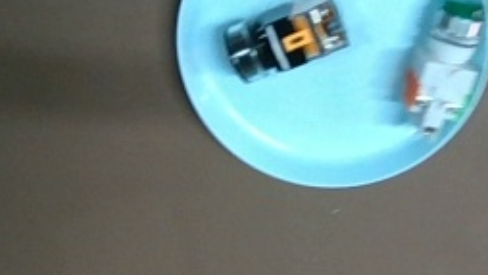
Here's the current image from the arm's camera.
Operator: Please tell me how long the orange switch at <292, 41> is.
Robot: The span of the orange switch at <292, 41> along its longest direction is 6.7 centimetres.
Operator: What distance is the orange switch at <292, 41> from the camera at?
Robot: The z-distance from the camera to the orange switch at <292, 41> is 41.9 centimetres.
Operator: Does the orange switch at <292, 41> measure wider than 2 centimetres across?
Robot: yes
Operator: Estimate the camera's range to the small blue plate at <304, 139>.
Robot: The small blue plate at <304, 139> sits 48.1 centimetres from the camera.
